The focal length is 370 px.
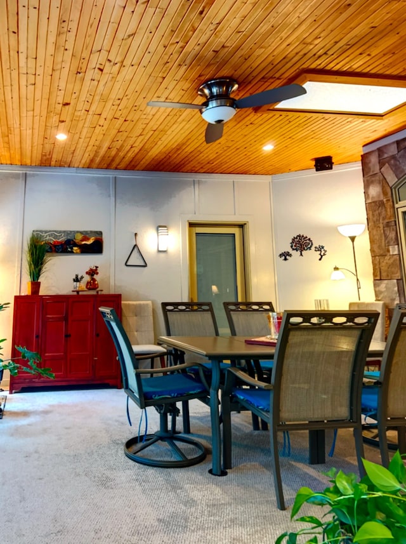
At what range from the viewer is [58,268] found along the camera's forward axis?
492 cm

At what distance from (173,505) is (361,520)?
1.58m

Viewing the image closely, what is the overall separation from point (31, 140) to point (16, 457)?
3.25 meters

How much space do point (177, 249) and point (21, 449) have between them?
3.32m

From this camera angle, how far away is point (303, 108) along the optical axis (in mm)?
3613

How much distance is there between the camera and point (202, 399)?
7.88 ft

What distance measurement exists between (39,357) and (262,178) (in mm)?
3982

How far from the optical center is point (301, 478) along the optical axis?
201cm

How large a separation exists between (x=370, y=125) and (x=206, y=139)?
6.54 ft

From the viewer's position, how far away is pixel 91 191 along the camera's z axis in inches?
203

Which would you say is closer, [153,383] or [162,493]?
[162,493]

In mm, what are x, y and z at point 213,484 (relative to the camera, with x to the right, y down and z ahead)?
(55, 1109, 1925)

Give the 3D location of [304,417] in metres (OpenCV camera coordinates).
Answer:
(0.48, 0.69, 1.75)

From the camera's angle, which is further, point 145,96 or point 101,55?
point 145,96

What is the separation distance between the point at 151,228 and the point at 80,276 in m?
1.18

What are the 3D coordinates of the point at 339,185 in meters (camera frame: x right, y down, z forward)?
(1.97, -1.25, 5.33)

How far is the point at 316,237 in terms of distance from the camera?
5.38 metres

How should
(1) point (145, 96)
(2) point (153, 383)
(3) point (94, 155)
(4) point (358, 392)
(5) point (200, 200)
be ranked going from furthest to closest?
(5) point (200, 200) → (3) point (94, 155) → (1) point (145, 96) → (2) point (153, 383) → (4) point (358, 392)

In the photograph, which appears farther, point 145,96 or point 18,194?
point 18,194

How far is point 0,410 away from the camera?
11.0ft

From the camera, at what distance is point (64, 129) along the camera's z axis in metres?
3.85

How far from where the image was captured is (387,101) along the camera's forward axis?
3.60 meters

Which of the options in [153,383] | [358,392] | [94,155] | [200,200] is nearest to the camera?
[358,392]
